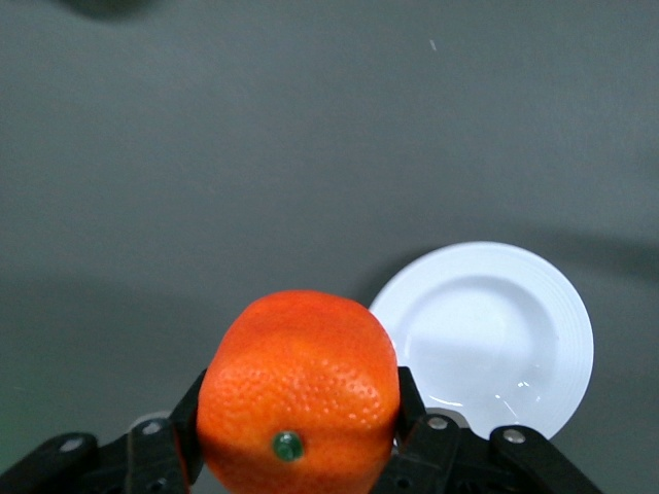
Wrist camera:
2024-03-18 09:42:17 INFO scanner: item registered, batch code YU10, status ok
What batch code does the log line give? YU10
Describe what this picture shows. A black gripper holds an orange fruit above a plain grey surface, with a round white dish nearby.
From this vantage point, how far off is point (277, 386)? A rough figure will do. Looks like 109 mm.
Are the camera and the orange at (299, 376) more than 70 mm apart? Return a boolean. True
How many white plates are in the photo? There is one white plate.
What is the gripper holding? An orange fruit
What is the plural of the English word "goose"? The plural of "goose" is "geese".
